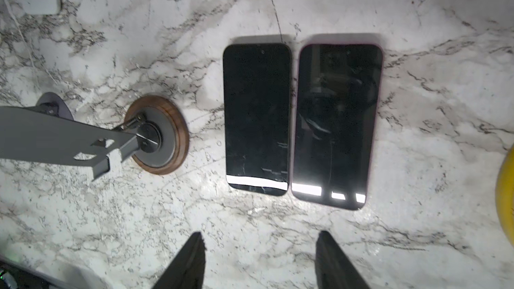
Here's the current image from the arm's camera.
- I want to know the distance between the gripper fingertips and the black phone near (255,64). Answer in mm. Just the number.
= 168
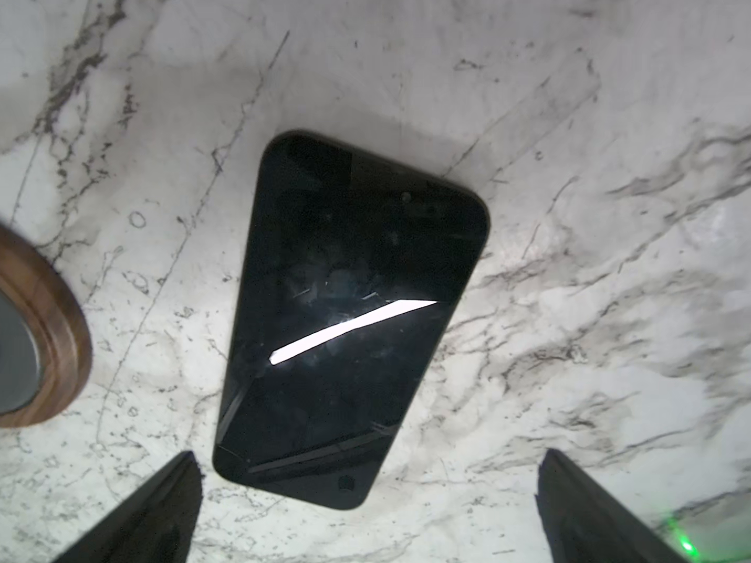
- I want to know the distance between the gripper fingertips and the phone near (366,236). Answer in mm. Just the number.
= 67
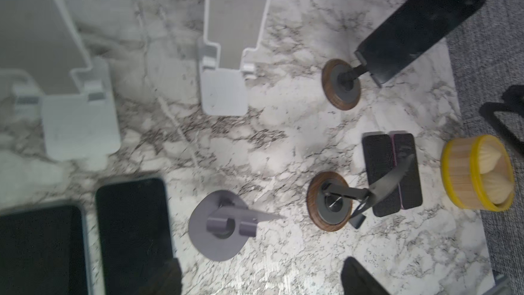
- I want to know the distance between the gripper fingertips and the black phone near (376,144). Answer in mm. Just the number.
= 374
